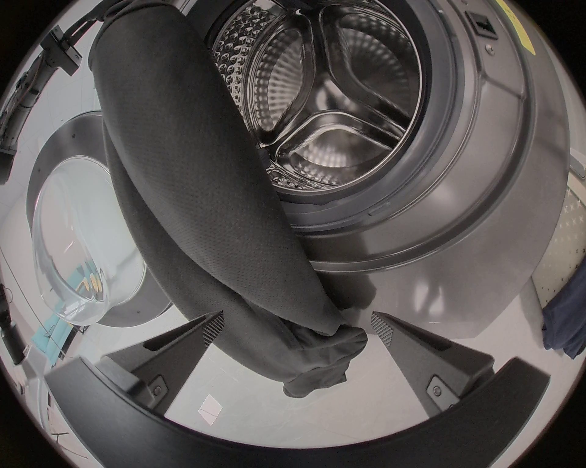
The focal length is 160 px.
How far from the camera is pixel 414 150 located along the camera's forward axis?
0.089 m

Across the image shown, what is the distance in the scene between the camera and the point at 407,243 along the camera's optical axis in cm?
13.7

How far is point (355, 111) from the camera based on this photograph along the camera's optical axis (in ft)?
0.946

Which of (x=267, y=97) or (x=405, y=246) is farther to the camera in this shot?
(x=267, y=97)

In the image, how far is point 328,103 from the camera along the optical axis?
0.300 meters

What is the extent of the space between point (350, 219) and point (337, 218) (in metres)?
0.014

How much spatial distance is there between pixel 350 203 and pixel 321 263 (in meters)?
0.096

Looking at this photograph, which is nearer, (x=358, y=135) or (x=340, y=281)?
(x=340, y=281)

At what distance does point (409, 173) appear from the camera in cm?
10.0

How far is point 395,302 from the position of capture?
194 millimetres

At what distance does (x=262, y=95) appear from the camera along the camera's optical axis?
0.346 metres

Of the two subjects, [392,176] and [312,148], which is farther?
[312,148]

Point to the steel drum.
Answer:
[330, 91]

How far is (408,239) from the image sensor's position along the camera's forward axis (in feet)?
0.437

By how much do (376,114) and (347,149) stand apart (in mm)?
115

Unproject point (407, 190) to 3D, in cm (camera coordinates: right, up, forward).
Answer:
(9.3, 3.5, 10.8)

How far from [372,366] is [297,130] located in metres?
0.590

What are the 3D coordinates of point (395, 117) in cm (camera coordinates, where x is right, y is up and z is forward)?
(22.5, 25.7, 26.3)
